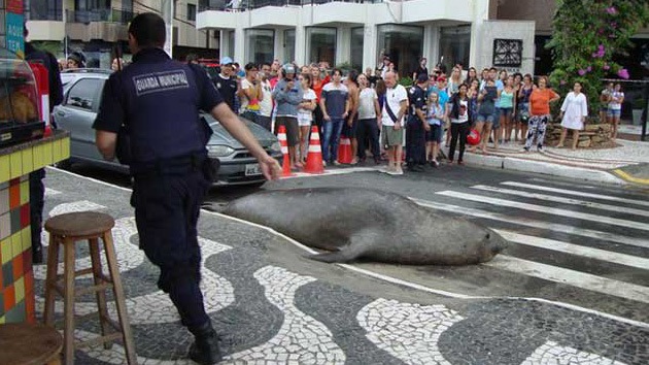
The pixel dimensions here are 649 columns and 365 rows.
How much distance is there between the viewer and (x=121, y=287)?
12.4ft

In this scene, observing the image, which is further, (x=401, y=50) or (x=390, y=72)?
(x=401, y=50)

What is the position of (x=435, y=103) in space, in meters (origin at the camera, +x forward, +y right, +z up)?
(13.62, 2.23, 1.58)

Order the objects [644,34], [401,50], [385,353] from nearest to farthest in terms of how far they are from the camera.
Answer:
1. [385,353]
2. [644,34]
3. [401,50]

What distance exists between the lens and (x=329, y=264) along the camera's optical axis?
6.44m

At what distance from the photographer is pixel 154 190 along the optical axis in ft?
11.8

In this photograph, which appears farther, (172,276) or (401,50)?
(401,50)

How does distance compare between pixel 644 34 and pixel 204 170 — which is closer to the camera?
pixel 204 170

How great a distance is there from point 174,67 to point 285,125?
9268mm

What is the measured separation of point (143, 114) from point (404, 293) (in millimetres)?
2819

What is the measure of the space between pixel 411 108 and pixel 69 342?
1053 cm

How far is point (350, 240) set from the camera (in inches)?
269

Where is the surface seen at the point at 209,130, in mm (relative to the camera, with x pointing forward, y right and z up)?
(3936, -667, 302)

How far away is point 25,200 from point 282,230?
161 inches

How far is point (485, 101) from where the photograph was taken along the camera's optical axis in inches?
604

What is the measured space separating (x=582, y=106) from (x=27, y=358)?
51.6 ft

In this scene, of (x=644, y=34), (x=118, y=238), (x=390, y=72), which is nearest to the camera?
(x=118, y=238)

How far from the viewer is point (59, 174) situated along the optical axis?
31.8ft

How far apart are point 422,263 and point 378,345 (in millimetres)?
2773

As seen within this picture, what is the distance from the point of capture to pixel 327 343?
4.27m

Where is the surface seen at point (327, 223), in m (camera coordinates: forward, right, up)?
(7.23, 0.03, -0.43)

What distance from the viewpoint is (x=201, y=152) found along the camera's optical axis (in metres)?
3.75

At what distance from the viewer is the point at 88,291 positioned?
3.76 m
